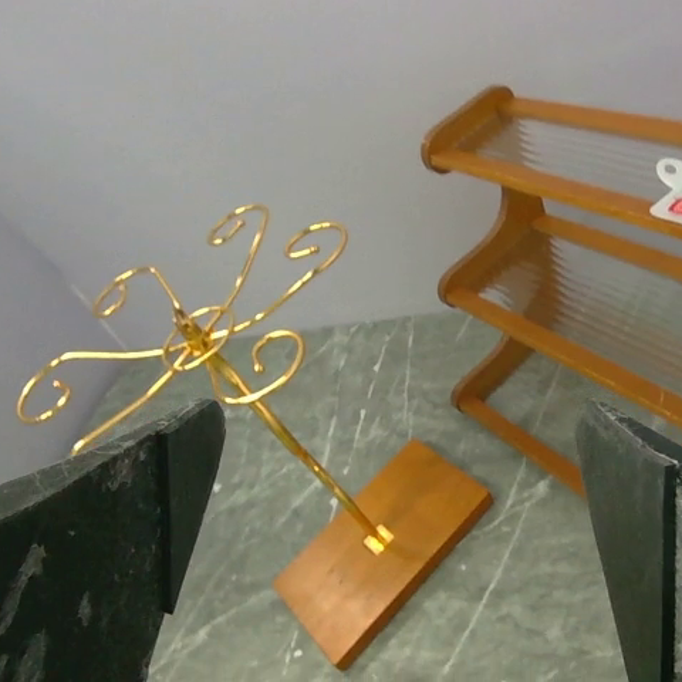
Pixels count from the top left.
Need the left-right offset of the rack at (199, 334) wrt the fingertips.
Left 14.6 centimetres
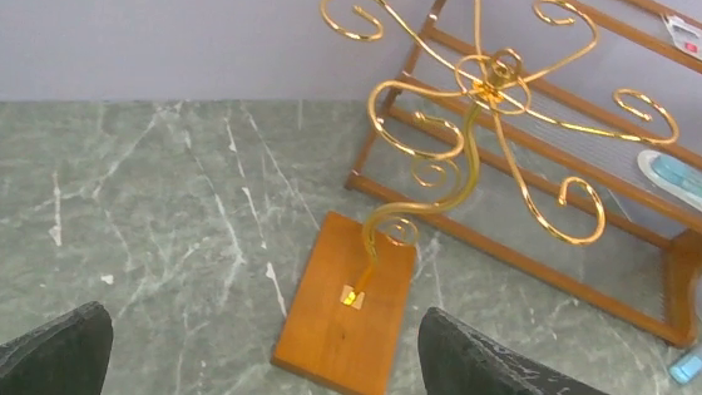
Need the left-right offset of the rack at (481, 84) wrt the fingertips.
Right 13.8 centimetres
